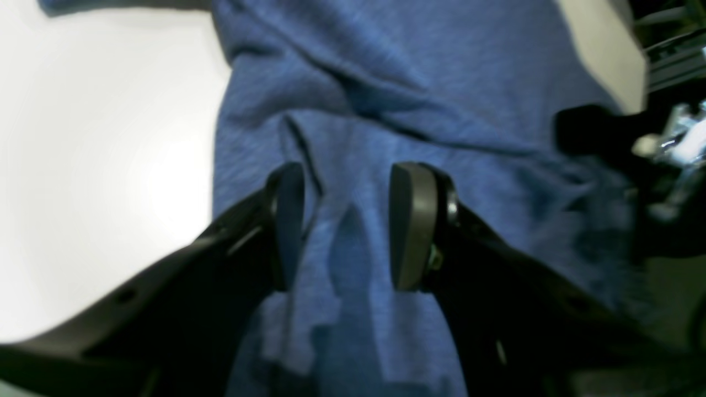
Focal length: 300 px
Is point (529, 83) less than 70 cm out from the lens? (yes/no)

yes

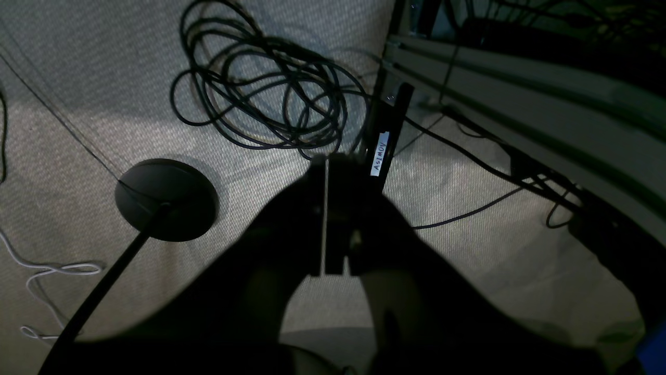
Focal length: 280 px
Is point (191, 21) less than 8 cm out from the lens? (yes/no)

no

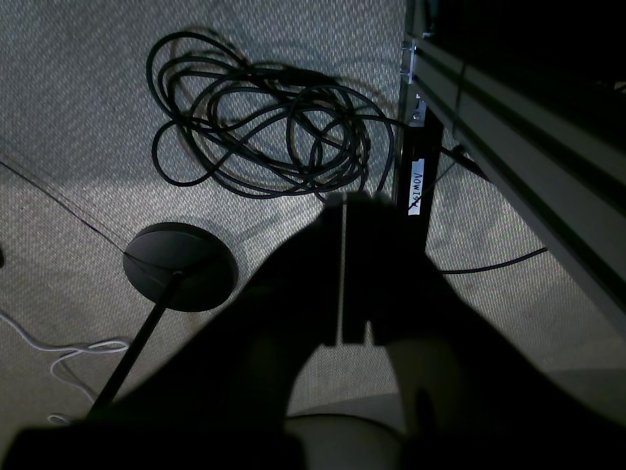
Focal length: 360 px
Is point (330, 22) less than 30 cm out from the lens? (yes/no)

no

